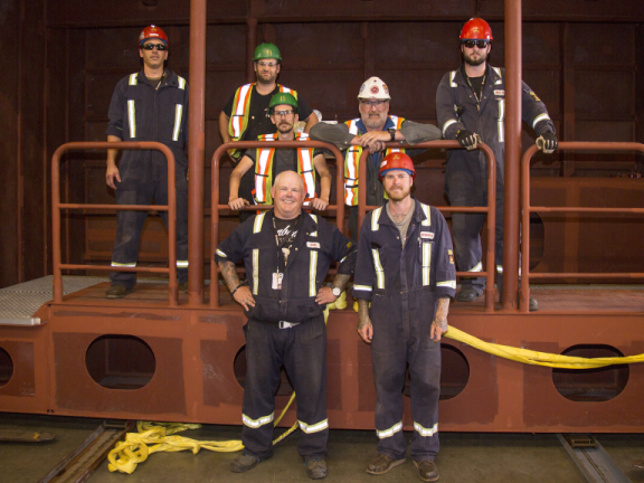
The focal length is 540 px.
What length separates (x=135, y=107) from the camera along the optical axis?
4.94 meters

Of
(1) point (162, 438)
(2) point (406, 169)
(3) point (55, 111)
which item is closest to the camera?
(2) point (406, 169)

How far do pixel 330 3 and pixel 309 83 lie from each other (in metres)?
1.10

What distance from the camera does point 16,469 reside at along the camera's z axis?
160 inches

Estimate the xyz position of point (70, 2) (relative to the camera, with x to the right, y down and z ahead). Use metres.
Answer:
(-3.24, -3.09, 7.18)

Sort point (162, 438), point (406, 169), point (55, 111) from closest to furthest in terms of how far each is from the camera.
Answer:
point (406, 169)
point (162, 438)
point (55, 111)

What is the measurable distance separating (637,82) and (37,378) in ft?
25.7

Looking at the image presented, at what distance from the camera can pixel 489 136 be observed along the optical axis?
4.46m

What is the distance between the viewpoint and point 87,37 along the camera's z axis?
25.7ft

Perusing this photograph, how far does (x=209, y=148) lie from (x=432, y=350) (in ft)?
17.3

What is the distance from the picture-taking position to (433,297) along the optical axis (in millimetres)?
3708

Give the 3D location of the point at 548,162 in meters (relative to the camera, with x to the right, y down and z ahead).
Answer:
(3.12, -1.08, 7.36)

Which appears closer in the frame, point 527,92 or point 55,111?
point 527,92

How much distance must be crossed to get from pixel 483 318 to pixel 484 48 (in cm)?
220

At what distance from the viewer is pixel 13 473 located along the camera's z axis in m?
4.01

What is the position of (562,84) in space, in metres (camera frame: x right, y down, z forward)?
(3.31, -2.16, 7.34)

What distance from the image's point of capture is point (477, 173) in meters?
4.50

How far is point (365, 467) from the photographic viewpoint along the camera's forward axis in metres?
3.96

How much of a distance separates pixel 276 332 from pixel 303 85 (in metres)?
4.77

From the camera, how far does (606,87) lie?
738 centimetres

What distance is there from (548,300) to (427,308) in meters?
1.42

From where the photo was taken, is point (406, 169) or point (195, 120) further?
point (195, 120)
